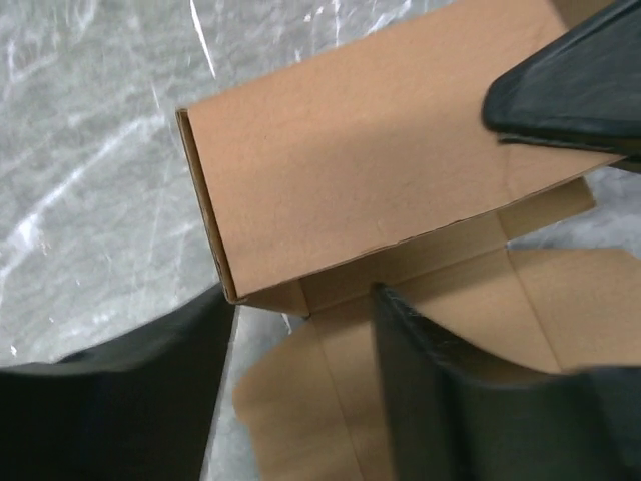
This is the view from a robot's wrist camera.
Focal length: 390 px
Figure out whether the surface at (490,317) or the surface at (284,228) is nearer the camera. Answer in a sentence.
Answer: Out of the surface at (284,228) and the surface at (490,317), closest to the camera is the surface at (284,228).
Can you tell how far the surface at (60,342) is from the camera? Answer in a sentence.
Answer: The distance from the camera to the surface at (60,342) is 18.3 cm.
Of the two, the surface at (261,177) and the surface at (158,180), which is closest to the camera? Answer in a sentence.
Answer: Between the surface at (261,177) and the surface at (158,180), the one more in the foreground is the surface at (261,177).
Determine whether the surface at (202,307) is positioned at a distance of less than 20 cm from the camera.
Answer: yep
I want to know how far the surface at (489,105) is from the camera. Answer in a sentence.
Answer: As far as I can tell, the surface at (489,105) is 9.8 cm from the camera.
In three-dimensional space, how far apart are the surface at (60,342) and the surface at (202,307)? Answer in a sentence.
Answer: The 3D distance between the surface at (60,342) and the surface at (202,307) comes to 11.9 cm.
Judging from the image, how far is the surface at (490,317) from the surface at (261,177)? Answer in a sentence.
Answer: From the surface at (490,317) to the surface at (261,177) it is 13.9 cm.
